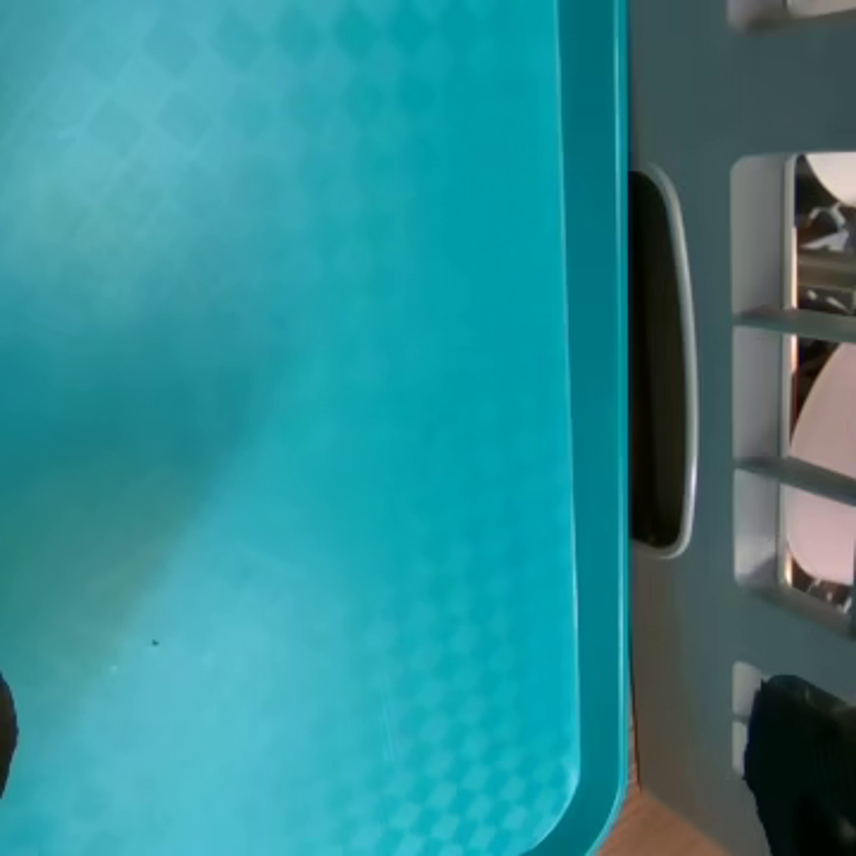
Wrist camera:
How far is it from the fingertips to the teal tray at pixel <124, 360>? 14.6 cm
